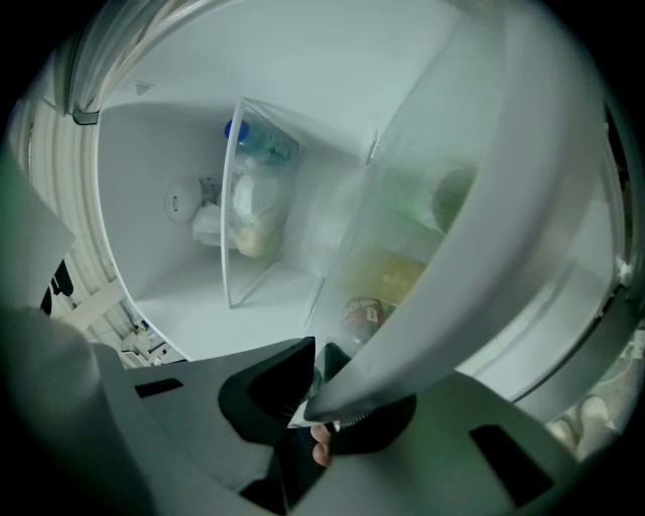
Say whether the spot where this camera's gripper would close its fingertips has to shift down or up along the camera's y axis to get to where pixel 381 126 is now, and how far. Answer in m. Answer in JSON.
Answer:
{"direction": "up", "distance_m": 0.226}

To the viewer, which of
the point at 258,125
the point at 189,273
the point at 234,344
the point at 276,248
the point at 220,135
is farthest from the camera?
the point at 276,248

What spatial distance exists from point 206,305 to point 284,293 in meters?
0.213

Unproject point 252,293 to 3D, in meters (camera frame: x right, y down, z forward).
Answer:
(-0.192, 0.094, 0.397)

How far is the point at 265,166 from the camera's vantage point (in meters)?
0.284

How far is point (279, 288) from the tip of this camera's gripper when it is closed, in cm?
36.2

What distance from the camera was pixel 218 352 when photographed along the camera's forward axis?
23.9 centimetres

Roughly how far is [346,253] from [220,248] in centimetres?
43.2

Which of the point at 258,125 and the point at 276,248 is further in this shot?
the point at 276,248

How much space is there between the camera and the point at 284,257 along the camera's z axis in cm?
56.7

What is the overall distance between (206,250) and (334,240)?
420 mm

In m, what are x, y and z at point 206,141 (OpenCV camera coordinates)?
(-0.296, -0.302, 0.275)

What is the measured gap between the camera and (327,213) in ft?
1.524

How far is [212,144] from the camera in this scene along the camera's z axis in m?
0.297

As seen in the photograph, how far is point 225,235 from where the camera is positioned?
24.0cm

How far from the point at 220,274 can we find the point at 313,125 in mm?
449

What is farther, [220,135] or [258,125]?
[220,135]

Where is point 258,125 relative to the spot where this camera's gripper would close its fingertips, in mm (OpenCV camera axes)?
(-105, -291, 101)

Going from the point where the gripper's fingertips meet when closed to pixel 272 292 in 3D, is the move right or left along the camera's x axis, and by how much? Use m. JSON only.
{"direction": "left", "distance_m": 0.136}

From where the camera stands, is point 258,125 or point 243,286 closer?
point 258,125

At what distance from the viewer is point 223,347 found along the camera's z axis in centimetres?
25.2

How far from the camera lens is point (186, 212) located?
12.31 inches

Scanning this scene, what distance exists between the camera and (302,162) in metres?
0.417

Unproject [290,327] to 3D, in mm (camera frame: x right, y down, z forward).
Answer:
(-75, 163, 348)

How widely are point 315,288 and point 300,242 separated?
0.168 meters

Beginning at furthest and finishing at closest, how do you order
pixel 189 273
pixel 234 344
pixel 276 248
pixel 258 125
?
pixel 276 248
pixel 189 273
pixel 234 344
pixel 258 125

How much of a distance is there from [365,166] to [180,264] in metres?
0.594
